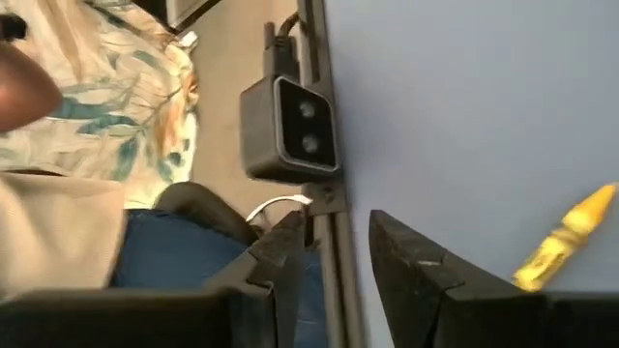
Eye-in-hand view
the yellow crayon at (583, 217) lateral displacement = right by 8.5 centimetres
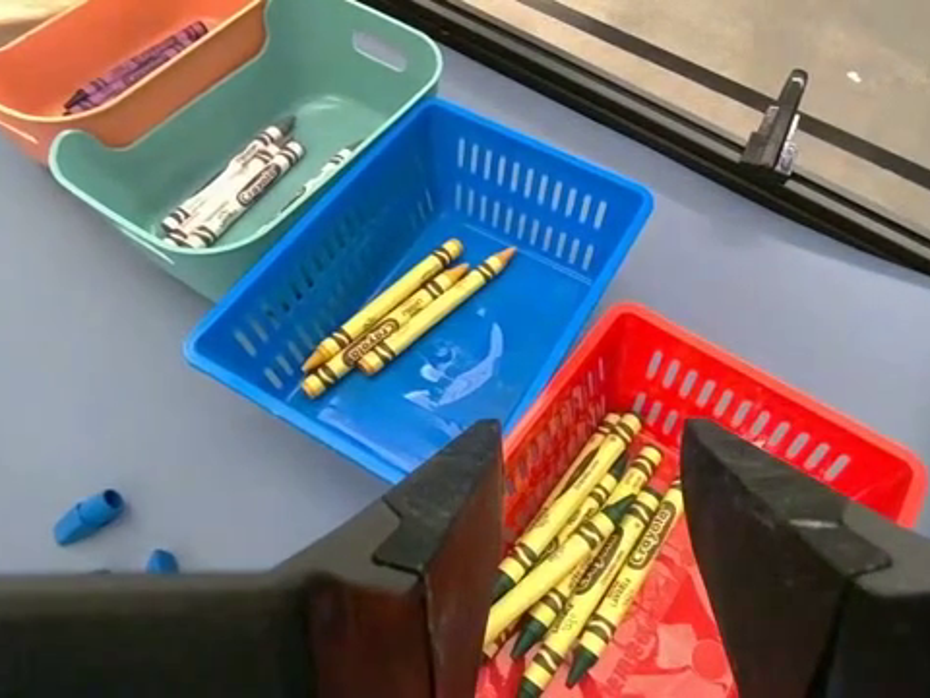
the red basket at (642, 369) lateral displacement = right by 3.0 centimetres
